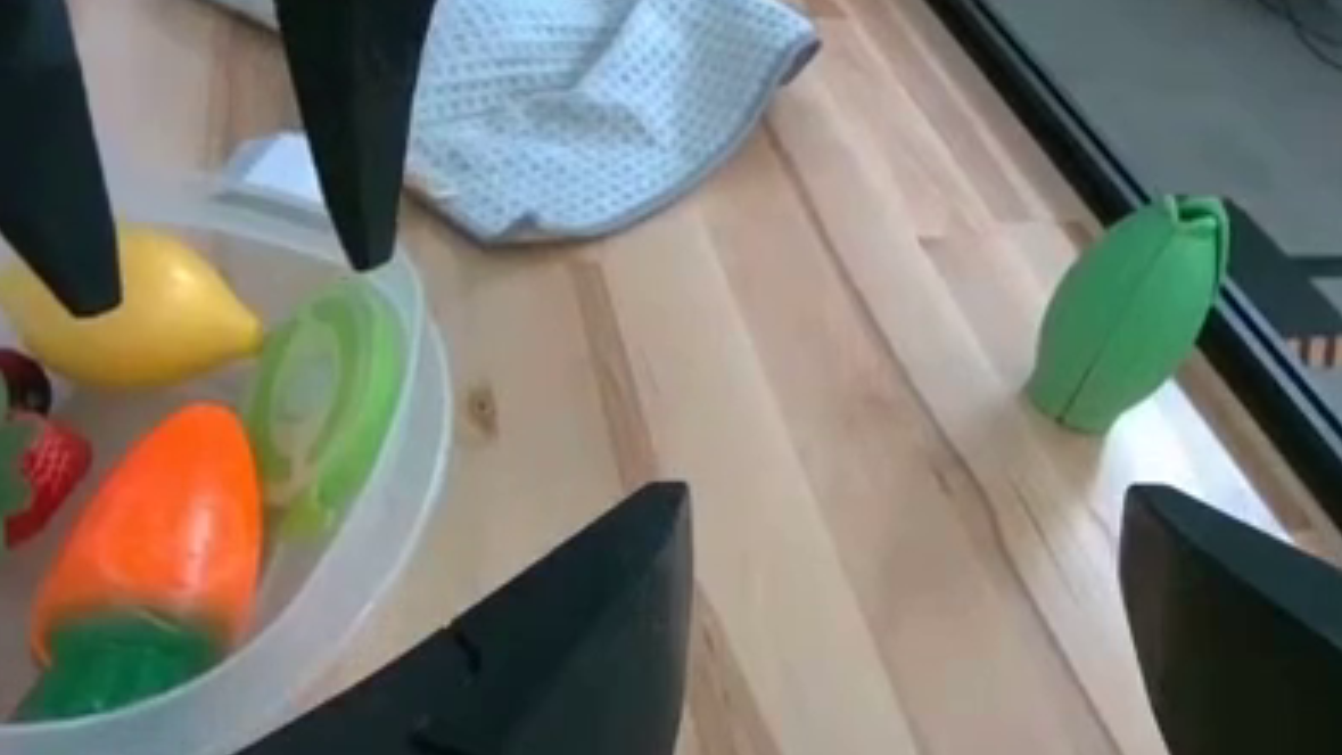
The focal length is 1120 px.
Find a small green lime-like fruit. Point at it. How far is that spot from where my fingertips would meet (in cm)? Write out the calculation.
Where the fingertips would meet: pixel (941, 531), depth ≈ 10.9 cm
Small green lime-like fruit: pixel (1145, 278), depth ≈ 35.9 cm
Ahead = object depth - fingertip depth = 35.9 - 10.9 = 25.0 cm
Right of the fingertips ≈ 9.0 cm
Down from the fingertips ≈ -3.9 cm
Total distance = sqrt(ahead^2 + right^2 + down^2) = sqrt(25.0^2 + 9.0^2 + (-3.9)^2) = 26.9 cm
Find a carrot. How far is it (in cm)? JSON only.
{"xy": [165, 538], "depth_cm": 23.0}
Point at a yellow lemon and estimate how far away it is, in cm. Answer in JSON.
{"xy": [179, 329], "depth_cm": 28.8}
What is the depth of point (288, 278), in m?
0.310
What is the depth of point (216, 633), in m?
0.224
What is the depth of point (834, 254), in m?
0.443
